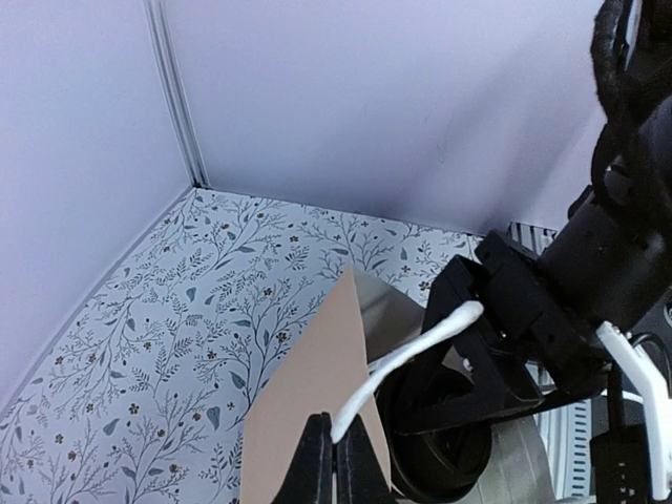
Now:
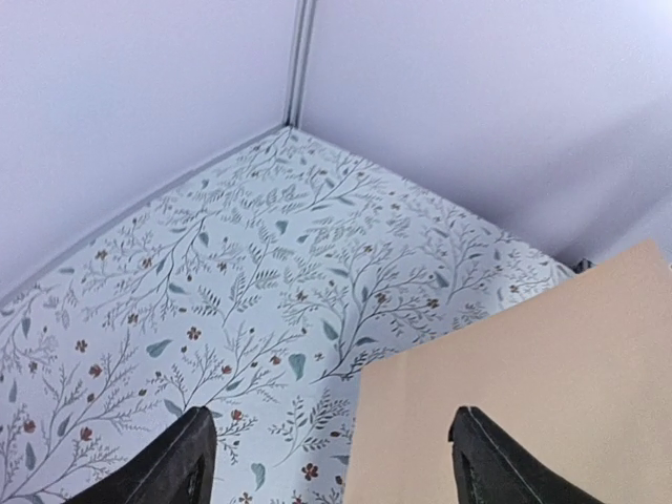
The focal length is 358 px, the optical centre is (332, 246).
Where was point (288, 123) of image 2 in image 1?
[195, 183]
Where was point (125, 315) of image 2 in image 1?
[84, 406]
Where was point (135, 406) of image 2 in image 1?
[103, 476]
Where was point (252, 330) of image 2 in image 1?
[176, 395]
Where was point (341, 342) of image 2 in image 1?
[248, 388]
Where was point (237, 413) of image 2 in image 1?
[174, 466]
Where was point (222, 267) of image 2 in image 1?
[147, 345]
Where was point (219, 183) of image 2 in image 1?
[139, 267]
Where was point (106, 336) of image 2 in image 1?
[74, 426]
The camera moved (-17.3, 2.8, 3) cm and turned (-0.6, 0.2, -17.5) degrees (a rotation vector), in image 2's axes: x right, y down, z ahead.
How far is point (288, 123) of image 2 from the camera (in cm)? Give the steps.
Same point in image 1: (195, 183)
Lens distortion: too large to triangulate
Depth ≈ 81.0 cm
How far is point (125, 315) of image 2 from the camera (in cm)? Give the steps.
Same point in image 1: (84, 406)
Lens distortion: too large to triangulate
Depth ≈ 37.9 cm
